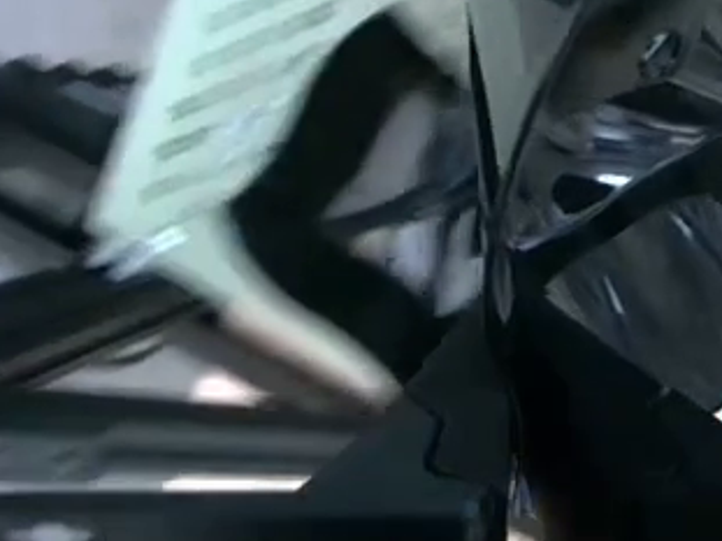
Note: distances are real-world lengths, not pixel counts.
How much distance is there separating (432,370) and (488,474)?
21 mm

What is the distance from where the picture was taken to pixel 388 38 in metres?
0.240

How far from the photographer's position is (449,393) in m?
0.077

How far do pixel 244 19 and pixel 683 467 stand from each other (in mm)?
225

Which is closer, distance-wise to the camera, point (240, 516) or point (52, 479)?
point (240, 516)

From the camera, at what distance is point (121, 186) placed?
279mm

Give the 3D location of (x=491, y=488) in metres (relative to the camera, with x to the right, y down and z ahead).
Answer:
(0.010, 0.017, 0.059)

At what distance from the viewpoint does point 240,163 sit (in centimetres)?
26.6

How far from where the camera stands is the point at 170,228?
277 millimetres

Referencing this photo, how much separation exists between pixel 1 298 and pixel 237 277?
85 millimetres

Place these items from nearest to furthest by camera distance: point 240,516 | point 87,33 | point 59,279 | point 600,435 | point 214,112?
point 240,516 → point 600,435 → point 214,112 → point 59,279 → point 87,33

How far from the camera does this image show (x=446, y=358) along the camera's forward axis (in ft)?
0.280

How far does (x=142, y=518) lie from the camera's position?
37 mm

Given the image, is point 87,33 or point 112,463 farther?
point 87,33

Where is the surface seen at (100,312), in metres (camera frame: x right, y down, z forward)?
(-0.099, 0.015, 0.308)

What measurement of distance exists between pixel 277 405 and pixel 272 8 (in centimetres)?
13.8

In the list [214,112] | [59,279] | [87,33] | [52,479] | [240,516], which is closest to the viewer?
[240,516]

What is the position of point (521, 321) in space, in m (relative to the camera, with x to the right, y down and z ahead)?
(0.021, 0.007, 0.097)

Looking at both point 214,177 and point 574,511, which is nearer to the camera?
point 574,511

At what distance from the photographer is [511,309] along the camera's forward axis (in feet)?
0.328

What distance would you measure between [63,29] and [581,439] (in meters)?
1.618

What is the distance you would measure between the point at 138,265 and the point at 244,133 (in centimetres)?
11.1

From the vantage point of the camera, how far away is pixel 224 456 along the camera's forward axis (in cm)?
26.4
